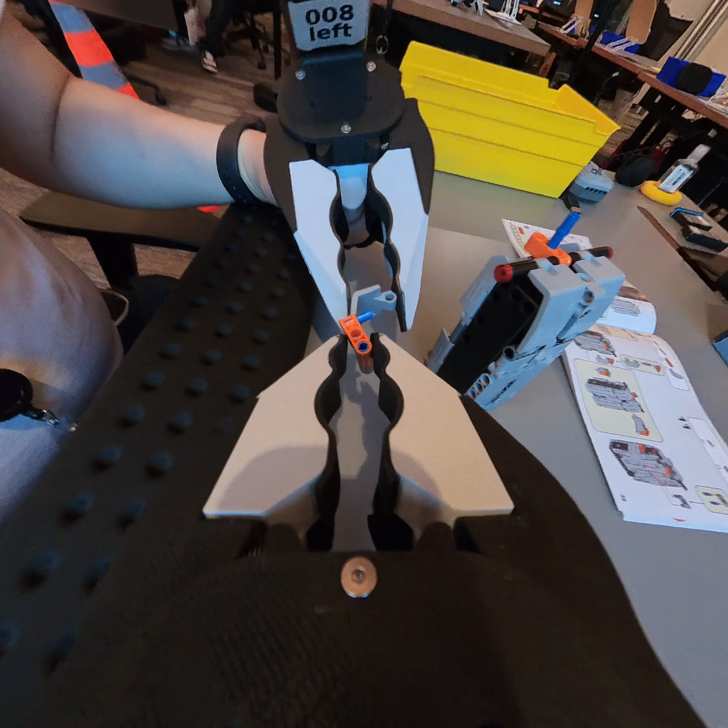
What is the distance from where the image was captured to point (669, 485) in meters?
0.21

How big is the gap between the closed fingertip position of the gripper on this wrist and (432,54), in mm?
613

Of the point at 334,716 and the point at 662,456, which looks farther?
the point at 662,456

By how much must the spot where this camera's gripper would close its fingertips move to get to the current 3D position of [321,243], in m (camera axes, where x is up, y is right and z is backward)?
(0.052, -0.021, -0.012)

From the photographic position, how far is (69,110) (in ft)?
0.81

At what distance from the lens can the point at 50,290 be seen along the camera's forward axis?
0.22m

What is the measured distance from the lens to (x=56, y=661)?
0.344ft

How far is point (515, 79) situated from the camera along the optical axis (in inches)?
20.42

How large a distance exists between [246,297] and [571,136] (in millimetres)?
489

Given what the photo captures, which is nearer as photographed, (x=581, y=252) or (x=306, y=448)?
(x=306, y=448)

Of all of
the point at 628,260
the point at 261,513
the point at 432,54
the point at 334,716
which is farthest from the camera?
the point at 432,54

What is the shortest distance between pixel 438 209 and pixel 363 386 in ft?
0.97

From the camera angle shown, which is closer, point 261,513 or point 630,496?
point 261,513

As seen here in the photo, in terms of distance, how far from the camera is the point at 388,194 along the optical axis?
0.17m

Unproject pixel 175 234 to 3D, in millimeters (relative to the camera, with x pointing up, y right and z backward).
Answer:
(175, -255, -413)

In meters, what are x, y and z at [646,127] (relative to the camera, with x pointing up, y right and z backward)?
(1.778, 2.122, -2.293)

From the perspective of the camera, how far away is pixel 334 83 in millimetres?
173

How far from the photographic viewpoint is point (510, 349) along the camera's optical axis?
0.15 meters

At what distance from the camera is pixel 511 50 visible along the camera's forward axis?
1.35m

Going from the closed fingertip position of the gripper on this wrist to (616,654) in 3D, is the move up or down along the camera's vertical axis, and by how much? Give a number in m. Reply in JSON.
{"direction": "down", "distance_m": 0.056}

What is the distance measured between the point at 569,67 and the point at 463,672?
5.06 metres

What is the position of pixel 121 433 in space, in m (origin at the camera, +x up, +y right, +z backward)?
(-0.034, -0.119, -0.150)

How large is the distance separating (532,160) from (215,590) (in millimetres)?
580

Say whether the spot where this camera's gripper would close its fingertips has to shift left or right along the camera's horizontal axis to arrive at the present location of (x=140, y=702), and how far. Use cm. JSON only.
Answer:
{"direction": "left", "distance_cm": 2.7}

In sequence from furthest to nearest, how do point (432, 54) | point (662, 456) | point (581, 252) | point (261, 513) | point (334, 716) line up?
1. point (432, 54)
2. point (662, 456)
3. point (581, 252)
4. point (261, 513)
5. point (334, 716)

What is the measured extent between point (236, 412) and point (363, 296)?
93mm

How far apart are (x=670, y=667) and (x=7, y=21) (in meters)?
0.56
